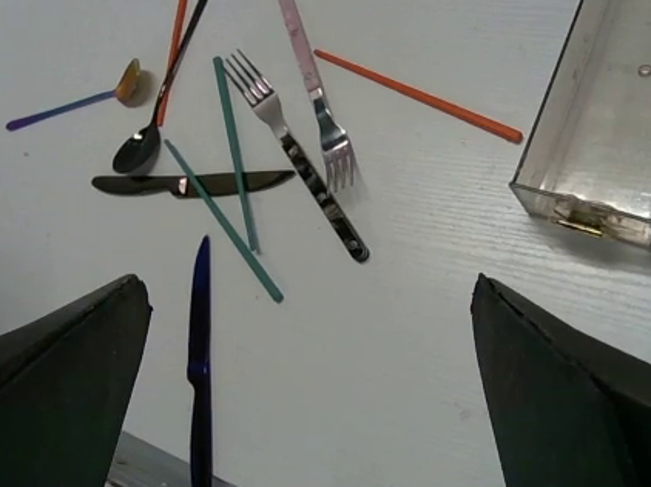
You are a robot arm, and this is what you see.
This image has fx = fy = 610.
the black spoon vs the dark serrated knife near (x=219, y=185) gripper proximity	dark serrated knife
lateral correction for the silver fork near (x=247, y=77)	left
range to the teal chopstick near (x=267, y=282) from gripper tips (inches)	12.4
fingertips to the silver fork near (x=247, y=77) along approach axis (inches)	13.6
